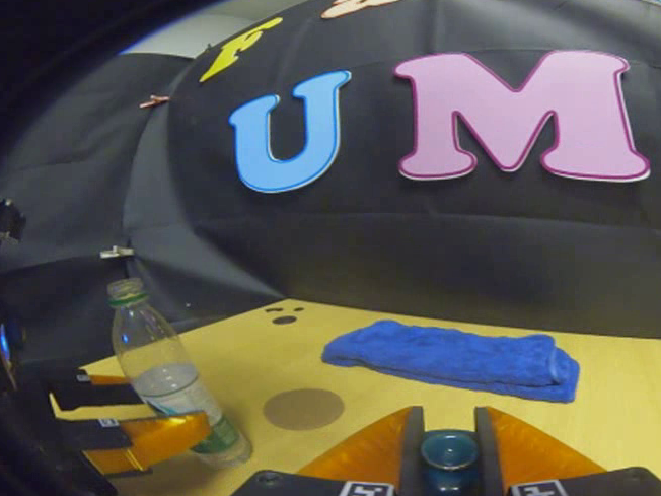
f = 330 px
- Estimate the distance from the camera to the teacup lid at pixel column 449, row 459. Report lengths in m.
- ~0.086 m
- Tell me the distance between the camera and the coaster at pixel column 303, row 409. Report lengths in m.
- ~0.352 m
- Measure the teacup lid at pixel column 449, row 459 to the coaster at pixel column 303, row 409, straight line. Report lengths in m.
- ~0.307 m
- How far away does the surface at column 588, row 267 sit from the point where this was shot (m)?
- ~0.375 m
